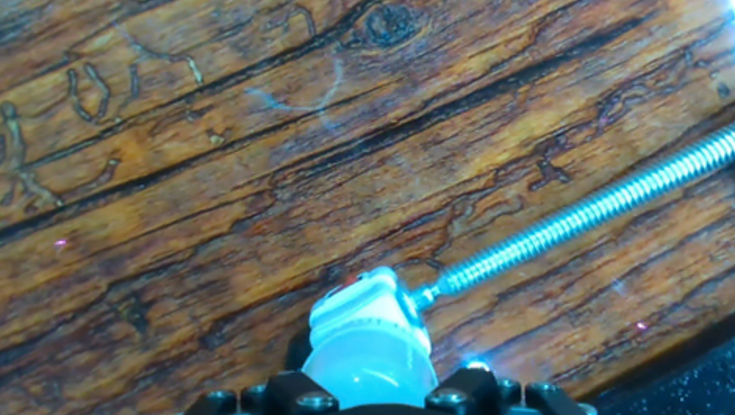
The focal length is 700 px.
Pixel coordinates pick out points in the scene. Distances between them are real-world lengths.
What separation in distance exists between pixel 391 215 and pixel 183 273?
10.1cm

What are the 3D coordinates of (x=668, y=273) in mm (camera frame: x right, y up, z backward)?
(144, -31, -334)

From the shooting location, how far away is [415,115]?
32.8 cm

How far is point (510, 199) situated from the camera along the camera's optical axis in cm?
33.2

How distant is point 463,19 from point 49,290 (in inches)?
9.05

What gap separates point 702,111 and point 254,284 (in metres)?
0.226

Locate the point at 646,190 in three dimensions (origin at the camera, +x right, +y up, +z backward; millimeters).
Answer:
(123, 8, -308)

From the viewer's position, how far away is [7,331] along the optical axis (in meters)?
0.341

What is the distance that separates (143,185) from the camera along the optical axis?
0.333m

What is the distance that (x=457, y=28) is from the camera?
12.71 inches

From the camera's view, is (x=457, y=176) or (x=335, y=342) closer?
(x=335, y=342)

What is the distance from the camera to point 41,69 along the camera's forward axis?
326mm

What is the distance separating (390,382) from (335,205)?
0.138 metres

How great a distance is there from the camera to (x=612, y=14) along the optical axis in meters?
0.321

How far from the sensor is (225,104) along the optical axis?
1.076ft

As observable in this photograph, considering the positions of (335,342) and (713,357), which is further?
(713,357)

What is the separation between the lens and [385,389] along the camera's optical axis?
20.5 cm

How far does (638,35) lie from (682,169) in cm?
6.7

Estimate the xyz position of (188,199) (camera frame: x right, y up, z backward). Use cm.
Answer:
(-8.3, 0.4, -33.3)

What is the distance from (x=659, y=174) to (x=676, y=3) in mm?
82
